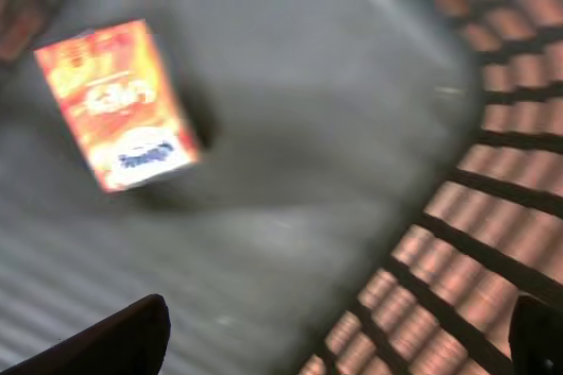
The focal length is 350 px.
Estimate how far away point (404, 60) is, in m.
0.216
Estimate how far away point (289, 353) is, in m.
0.240
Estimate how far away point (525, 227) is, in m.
0.170
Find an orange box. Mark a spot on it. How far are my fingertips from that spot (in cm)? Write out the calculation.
Where the fingertips would meet: pixel (330, 314), depth ≈ 9.5 cm
Orange box: pixel (118, 101), depth ≈ 16.9 cm
Ahead = object depth − fingertip depth = 16.9 − 9.5 = 7.4 cm
Right of the fingertips ≈ -10.5 cm
Down from the fingertips ≈ -7.9 cm
Straight-line distance = √(ahead² + right² + down²) = √(7.4² + (-10.5)² + (-7.9)²) = 15.1 cm
